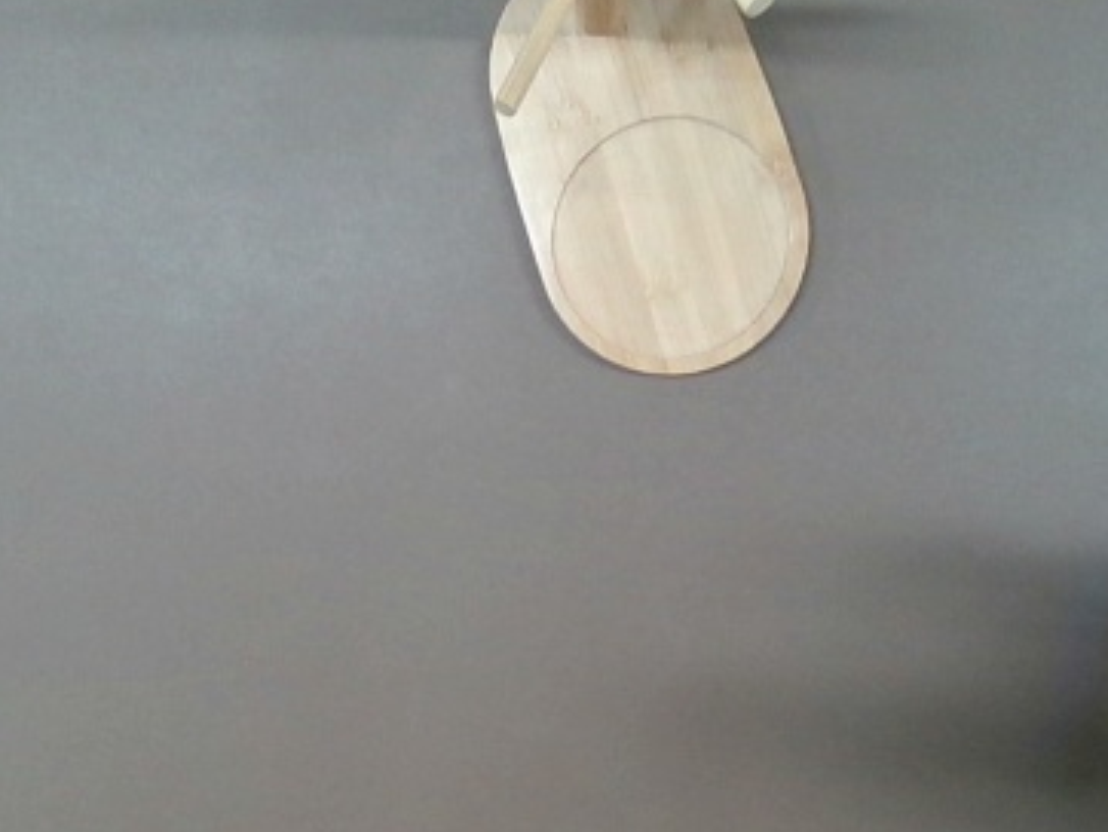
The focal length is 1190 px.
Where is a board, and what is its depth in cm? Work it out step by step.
Location: (659, 200)
Endpoints: (605, 38), (718, 365)
Apparent span = sqrt((718 - 605)^2 + (365 - 38)^2) = 346 px
Real span: about 17.1 cm
Distance = focal length * real span / apparent span = 1190 * 17.1 / 346 = 58.8 cm
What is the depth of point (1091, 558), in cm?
62.0
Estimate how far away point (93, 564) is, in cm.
65.8
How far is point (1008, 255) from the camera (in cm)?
59.9
